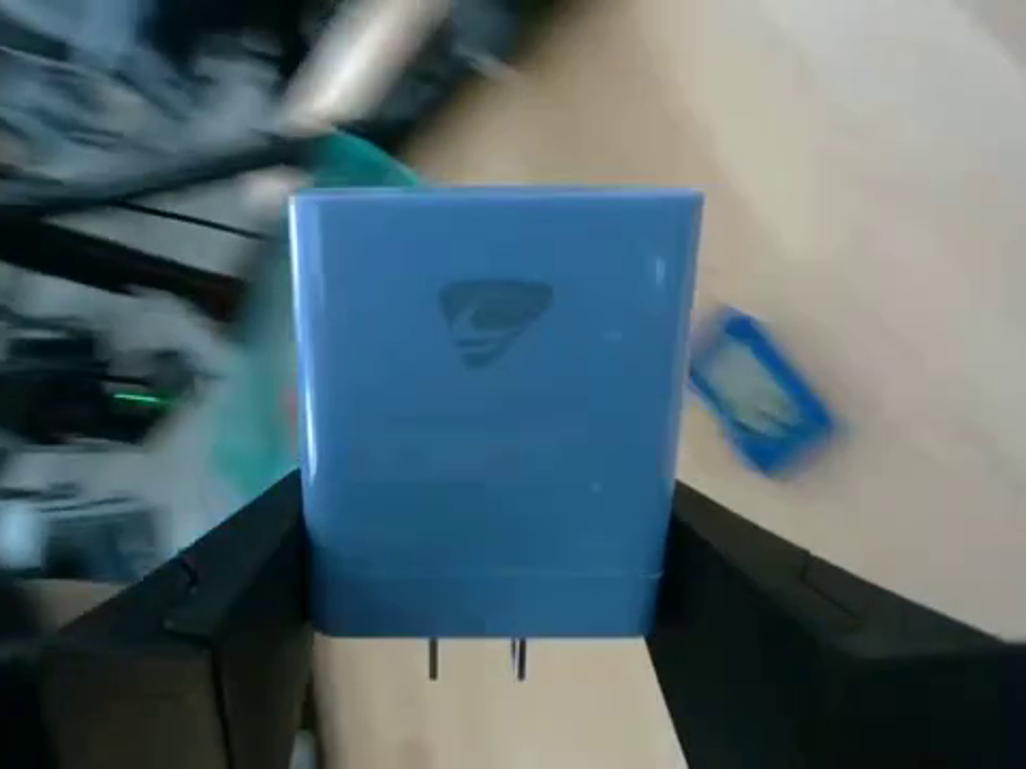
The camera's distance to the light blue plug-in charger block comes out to 7.6 centimetres.
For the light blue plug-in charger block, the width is 4.4 centimetres.
